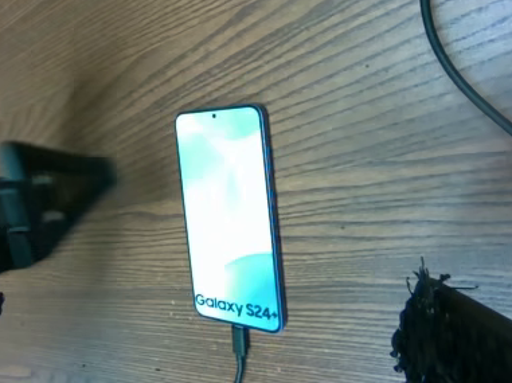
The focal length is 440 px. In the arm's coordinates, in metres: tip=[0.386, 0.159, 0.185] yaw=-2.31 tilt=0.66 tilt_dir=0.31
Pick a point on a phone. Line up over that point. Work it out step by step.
Phone: at (222, 133)
Going straight down, the gripper lands at: (387, 167)
Gap right in the picture ≈ -0.109 m
Gap up in the picture ≈ 0.014 m
Picture right, in the arm's axes = (cos(yaw), sin(yaw)) = (cos(-2.31), sin(-2.31)) = (-0.674, -0.739)
Picture up, in the arm's axes = (-sin(yaw), cos(yaw)) = (0.739, -0.674)
Move = gap right * picture right + gap up * picture up = -0.109 * (-0.674, -0.739) + 0.014 * (0.739, -0.674) = (0.084, 0.071) m
New position = tip + move = (0.386, 0.159) + (0.084, 0.071) = (0.470, 0.230) m
Distance to move = sqrt(0.084^2 + 0.071^2) = 0.110 m
Lined up before the move (within 0.02 m)? 0.110 >= 0.02, so no
